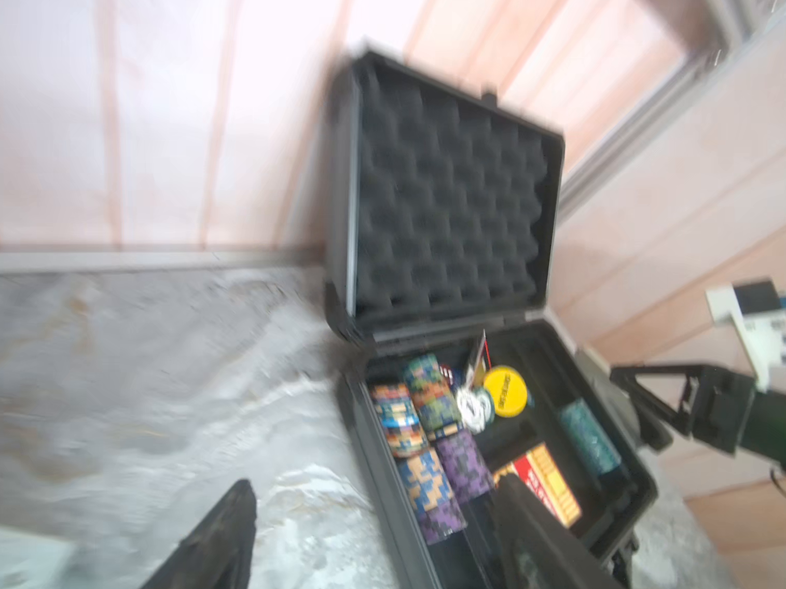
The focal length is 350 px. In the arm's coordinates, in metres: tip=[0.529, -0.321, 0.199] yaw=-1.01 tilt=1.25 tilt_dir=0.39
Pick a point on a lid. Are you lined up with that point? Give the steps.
Lid: pixel (453, 171)
Where the gripper would land if lowered straight down: (243, 568)
Offset right in the picture ≈ 0.100 m
Offset up in the picture ≈ 0.283 m
Picture right, in the arm's axes = (cos(yaw), sin(yaw)) = (cos(-1.01), sin(-1.01)) = (0.532, -0.847)
Picture up, in the arm's axes = (-sin(yaw), cos(yaw)) = (0.847, 0.532)
Move = offset right × picture right + offset up × picture up = 0.100 × (0.532, -0.847) + 0.283 × (0.847, 0.532) = (0.293, 0.066) m
New position = tip + move = (0.529, -0.321) + (0.293, 0.066) = (0.822, -0.255) m
Length of the move = √(0.293² + 0.066²) = 0.300 m
Lined up (within 0.02 m)? 0.300 ≥ 0.02, so no
